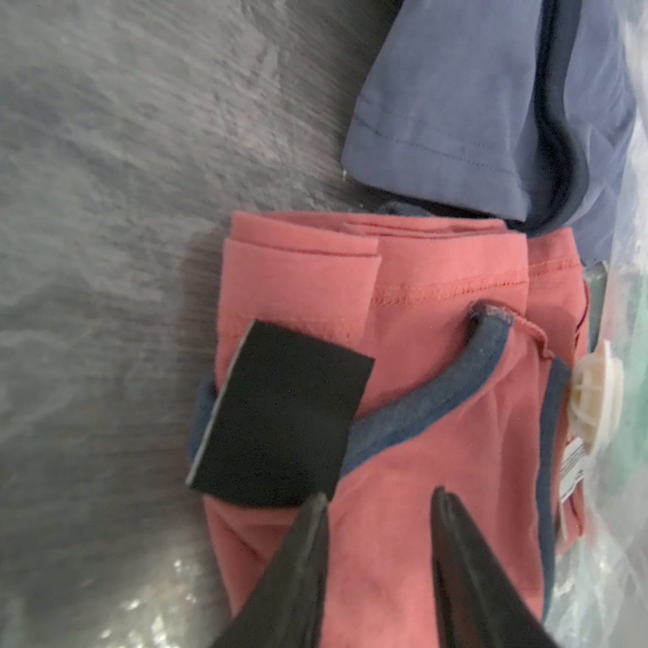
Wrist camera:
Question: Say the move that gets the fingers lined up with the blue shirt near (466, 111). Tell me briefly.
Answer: Jog 3.6cm to the right and 9.1cm up.

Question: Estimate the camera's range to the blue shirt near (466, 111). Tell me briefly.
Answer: Around 13.4cm.

